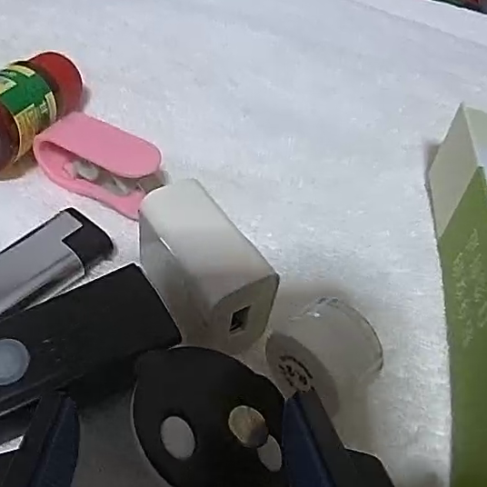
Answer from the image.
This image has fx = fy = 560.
Which side of the image would the black round disc move toward on its way to the pink clip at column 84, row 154, the left or the right? left
Is the pink clip more than 0.04 metres in width? no
To put the pink clip at the black round disc, which way in the frame must it move? Answer with up or down. down
